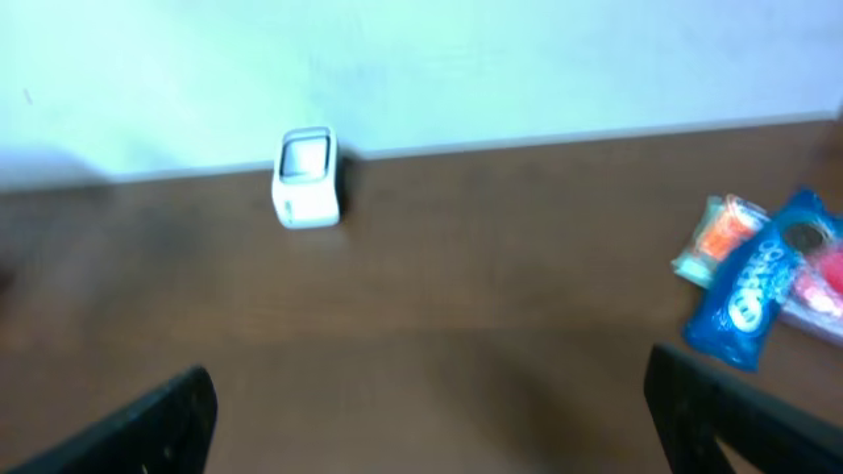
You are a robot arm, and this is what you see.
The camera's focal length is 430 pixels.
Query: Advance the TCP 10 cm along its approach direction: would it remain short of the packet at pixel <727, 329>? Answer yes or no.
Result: yes
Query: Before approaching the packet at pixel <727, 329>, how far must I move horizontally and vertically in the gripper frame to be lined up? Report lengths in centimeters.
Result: right 27.2 and down 16.0
